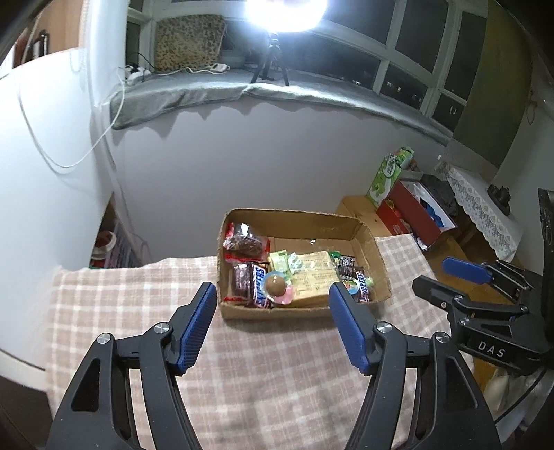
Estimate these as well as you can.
Of the two, the checked tablecloth at [277, 363] and the red box at [412, 211], which is closest to the camera? Answer in JSON.
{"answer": "checked tablecloth"}
Tell me which of the point at [206, 377] and the shallow cardboard box at [298, 215] is more distant from the lens. Answer in JSON.
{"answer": "shallow cardboard box at [298, 215]"}
How much distance separates the camera from the chocolate egg at [275, 286] (cm)? Answer in JSON.
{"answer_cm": 27.0}
Is the point at [270, 140] farther from the camera than the green carton at [390, 175], or is it the other way around? Answer in JSON.
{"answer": "green carton at [390, 175]"}
Need depth of the point at [365, 77] from the camera. Use cm. Answer in JSON.
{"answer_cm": 118.8}
Can you measure the red box at [412, 211] to the green carton at [390, 175] (cm)? Answer in JSON.
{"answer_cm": 19.6}
How much extra distance from the camera does the point at [145, 197] have compared with the point at [312, 294] (cm)? Answer in JSON.
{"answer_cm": 38.3}
How far away does the point at [267, 169] sit from the point where this was shot (cm)? Answer in JSON.
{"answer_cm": 74.1}
